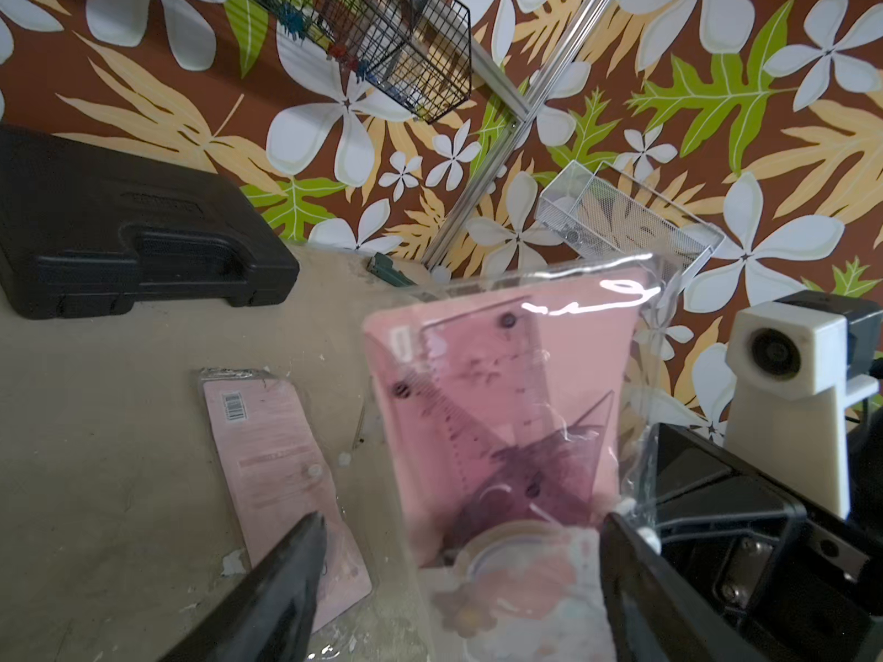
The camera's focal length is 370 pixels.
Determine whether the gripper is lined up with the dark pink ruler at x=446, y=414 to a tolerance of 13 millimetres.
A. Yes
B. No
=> B. No
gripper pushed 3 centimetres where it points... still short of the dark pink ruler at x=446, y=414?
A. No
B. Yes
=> A. No
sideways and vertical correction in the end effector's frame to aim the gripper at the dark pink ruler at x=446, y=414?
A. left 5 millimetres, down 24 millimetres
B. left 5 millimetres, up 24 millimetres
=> B. left 5 millimetres, up 24 millimetres
